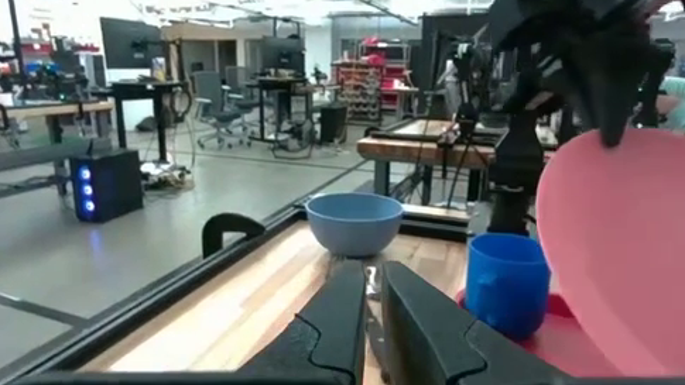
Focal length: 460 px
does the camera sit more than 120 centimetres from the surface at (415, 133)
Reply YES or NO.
YES
